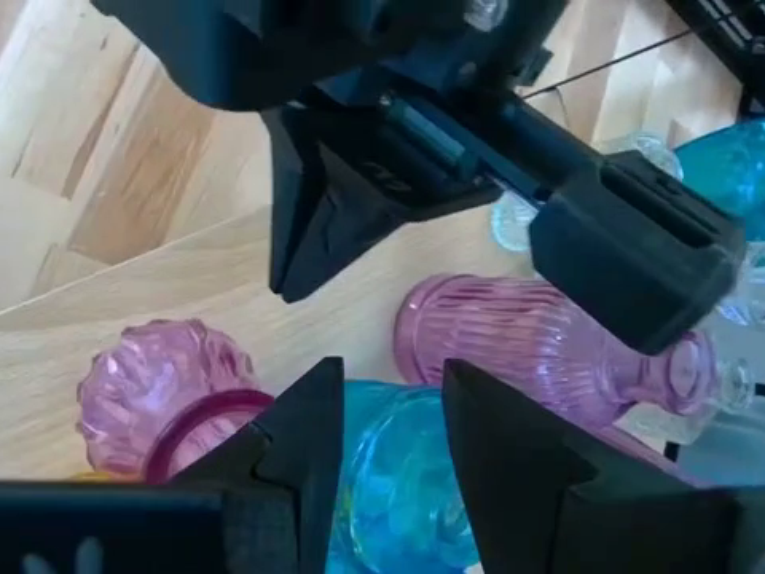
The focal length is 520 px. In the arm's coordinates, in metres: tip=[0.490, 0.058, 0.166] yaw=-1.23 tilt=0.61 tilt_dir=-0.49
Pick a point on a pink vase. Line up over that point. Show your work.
Pink vase: pixel (504, 324)
Going straight down, the gripper lands at: (242, 348)
Offset right in the image: about 0.088 m
Offset up in the image: about 0.010 m
Image right, in the arm's axes = (cos(yaw), sin(yaw)) = (cos(-1.23), sin(-1.23)) = (0.334, -0.942)
Image up, in the arm's axes = (-sin(yaw), cos(yaw)) = (0.942, 0.334)
Move = offset right * image right + offset up * image up = 0.088 * (0.334, -0.942) + 0.010 * (0.942, 0.334) = (0.039, -0.080) m
Target = tip + move = (0.490, 0.058) + (0.039, -0.080) = (0.529, -0.022) m
Distance to move = sqrt(0.039^2 + (-0.080)^2) = 0.089 m
Already lined up (within 0.02 m)? 0.089 >= 0.02, so no
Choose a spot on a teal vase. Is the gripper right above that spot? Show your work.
Teal vase: pixel (756, 174)
Going straight down, the gripper lands at: (242, 348)
Offset right in the image: about 0.338 m
Offset up in the image: about 0.109 m
Image right, in the arm's axes = (cos(yaw), sin(yaw)) = (cos(-1.23), sin(-1.23)) = (0.334, -0.942)
Image up, in the arm's axes = (-sin(yaw), cos(yaw)) = (0.942, 0.334)
Move = offset right * image right + offset up * image up = 0.338 * (0.334, -0.942) + 0.109 * (0.942, 0.334) = (0.216, -0.282) m
Target = tip + move = (0.490, 0.058) + (0.216, -0.282) = (0.706, -0.224) m
Distance to move = sqrt(0.216^2 + (-0.282)^2) = 0.355 m
Lined up (within 0.02 m)? 0.355 >= 0.02, so no
